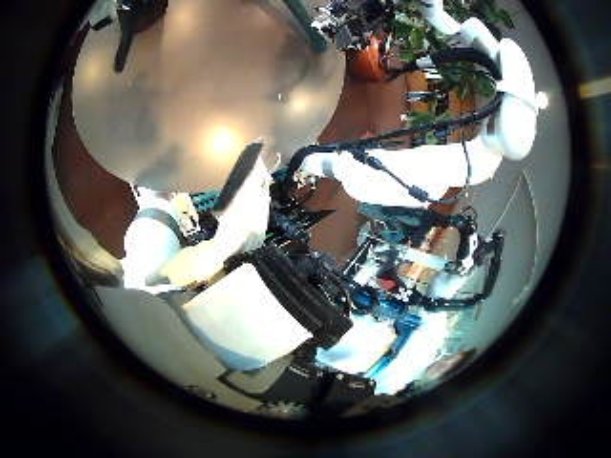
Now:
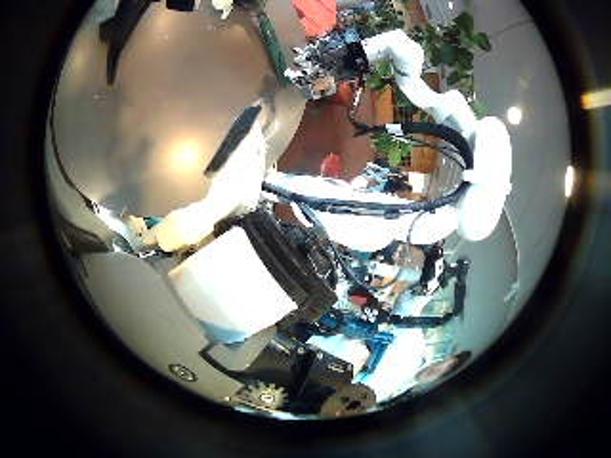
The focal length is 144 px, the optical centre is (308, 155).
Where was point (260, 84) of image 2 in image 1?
[297, 59]
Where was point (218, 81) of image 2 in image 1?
[257, 57]
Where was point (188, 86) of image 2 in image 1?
[228, 64]
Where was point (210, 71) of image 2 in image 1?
[248, 48]
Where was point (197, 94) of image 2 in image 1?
[238, 70]
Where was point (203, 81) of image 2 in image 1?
[242, 58]
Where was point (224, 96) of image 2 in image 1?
[264, 71]
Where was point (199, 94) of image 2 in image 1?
[240, 70]
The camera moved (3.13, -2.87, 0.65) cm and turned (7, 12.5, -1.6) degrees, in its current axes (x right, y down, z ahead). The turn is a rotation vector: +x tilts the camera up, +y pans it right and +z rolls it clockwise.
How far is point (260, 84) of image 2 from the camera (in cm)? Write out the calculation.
In image 1: (297, 59)
Lens distortion: too large to triangulate
Depth by eye ≈ 38.5 cm
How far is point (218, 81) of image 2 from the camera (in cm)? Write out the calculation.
In image 1: (257, 57)
Lens distortion: too large to triangulate
Depth by eye ≈ 28.3 cm
